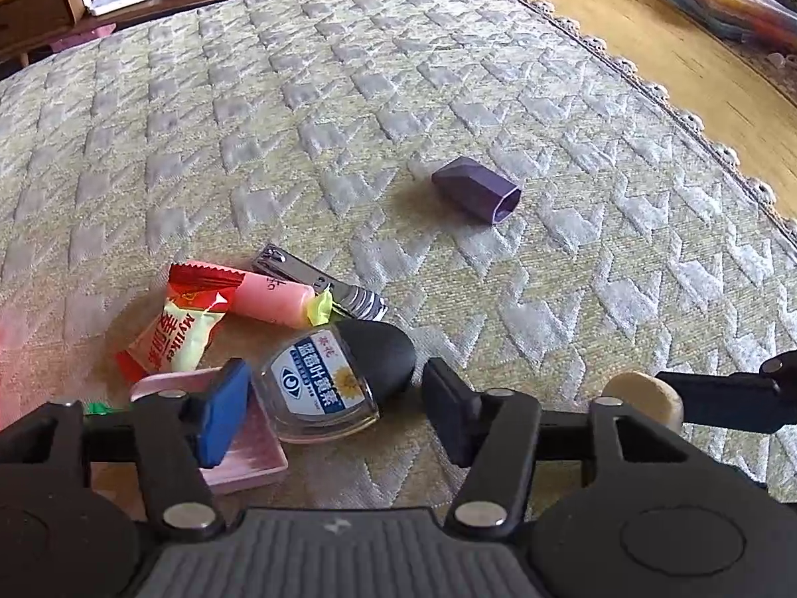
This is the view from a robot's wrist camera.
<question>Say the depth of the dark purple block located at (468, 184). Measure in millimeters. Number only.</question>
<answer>208</answer>
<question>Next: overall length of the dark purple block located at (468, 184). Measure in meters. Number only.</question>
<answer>0.037</answer>
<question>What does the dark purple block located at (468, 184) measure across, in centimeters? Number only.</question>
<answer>2.1</answer>
